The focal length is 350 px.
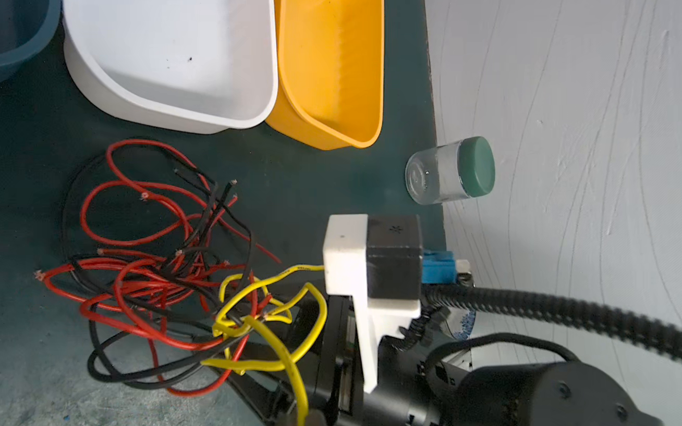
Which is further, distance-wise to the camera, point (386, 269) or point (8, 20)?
point (8, 20)

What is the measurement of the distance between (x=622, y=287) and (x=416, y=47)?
1.603 ft

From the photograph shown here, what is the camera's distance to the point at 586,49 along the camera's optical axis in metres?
0.615

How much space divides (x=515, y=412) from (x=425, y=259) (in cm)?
7.7

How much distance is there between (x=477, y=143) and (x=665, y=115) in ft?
0.835

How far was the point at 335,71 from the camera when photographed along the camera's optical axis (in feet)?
1.592

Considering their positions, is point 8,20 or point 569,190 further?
point 569,190

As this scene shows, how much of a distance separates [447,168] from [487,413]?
15.96 inches

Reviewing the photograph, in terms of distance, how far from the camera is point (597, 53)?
606 millimetres

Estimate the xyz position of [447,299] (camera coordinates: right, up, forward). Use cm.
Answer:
(5.1, -4.0, 18.0)

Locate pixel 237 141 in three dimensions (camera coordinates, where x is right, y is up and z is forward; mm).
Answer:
(-108, 69, 355)

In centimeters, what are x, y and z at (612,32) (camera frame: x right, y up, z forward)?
(39.4, 24.6, 59.8)

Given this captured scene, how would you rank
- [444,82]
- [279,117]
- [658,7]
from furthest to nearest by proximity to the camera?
[444,82] → [658,7] → [279,117]

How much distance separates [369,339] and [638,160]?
580mm

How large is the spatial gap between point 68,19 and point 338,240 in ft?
0.656

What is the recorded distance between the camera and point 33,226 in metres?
0.215

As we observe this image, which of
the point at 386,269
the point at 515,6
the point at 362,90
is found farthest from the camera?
the point at 515,6

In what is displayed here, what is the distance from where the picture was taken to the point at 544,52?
649 mm

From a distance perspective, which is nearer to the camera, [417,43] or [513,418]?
[513,418]

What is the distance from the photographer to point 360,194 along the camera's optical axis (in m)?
0.506

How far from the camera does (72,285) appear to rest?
0.747 ft

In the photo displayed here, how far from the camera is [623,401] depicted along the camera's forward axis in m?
0.179

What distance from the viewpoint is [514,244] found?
67.3 cm
